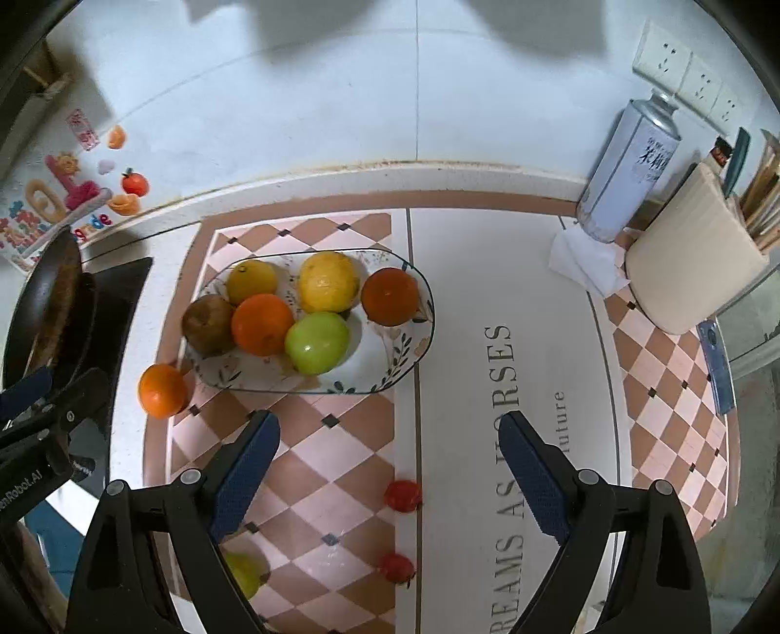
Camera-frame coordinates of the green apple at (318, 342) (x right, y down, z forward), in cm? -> (-6.0, 0.9, 25.3)
